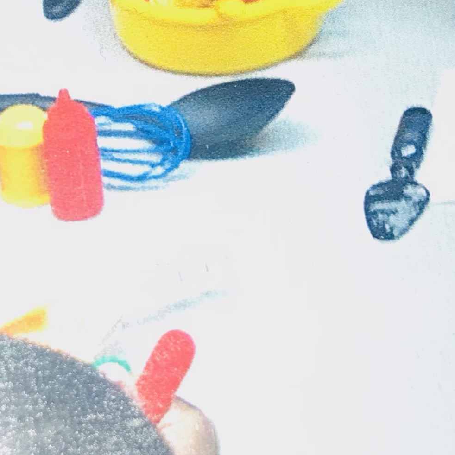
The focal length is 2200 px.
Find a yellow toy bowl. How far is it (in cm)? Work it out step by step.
Position in the image: (220, 22)
Opposite edges: (109, 0), (337, 4)
Apparent span = √((337 − 109)² + (4 − 0)²) = 228 px
Physical span ≈ 13.7 cm
Depth = focal length × physical span / apparent span = 2200 × 13.7 / 228 = 132.2 cm
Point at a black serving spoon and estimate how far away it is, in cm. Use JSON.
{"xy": [196, 108], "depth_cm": 126.7}
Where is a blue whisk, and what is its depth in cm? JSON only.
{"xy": [115, 130], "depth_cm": 126.2}
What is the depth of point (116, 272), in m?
1.155
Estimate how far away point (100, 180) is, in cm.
121.0
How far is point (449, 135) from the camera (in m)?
1.257
